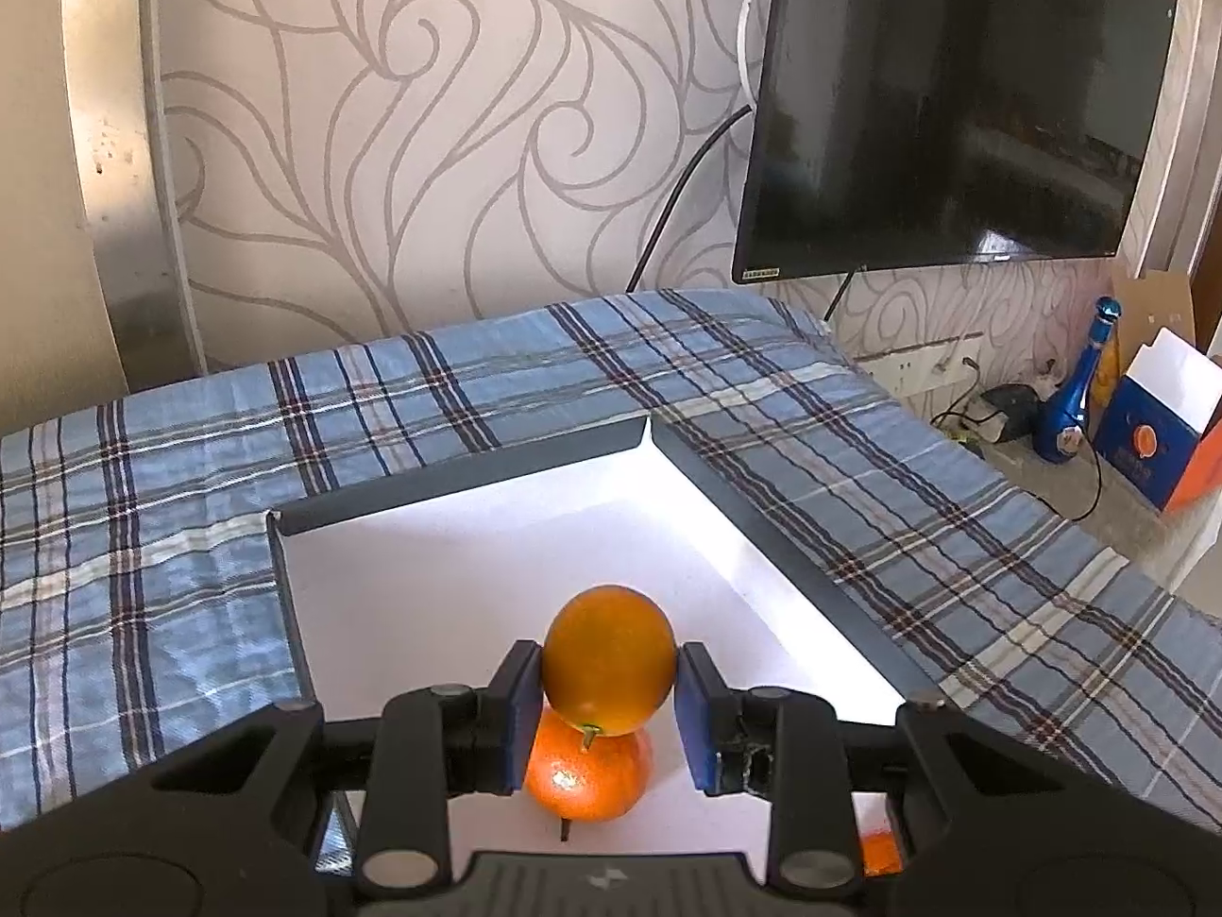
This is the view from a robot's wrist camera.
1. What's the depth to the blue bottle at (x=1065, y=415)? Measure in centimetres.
Roughly 102.8cm.
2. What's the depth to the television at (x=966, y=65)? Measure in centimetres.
Roughly 56.6cm.
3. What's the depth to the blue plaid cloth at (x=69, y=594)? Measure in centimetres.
Roughly 25.0cm.
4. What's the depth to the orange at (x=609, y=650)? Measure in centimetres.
Roughly 14.1cm.
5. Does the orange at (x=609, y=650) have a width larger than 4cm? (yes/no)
No.
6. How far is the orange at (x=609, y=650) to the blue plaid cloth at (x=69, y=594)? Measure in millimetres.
Roughly 269mm.
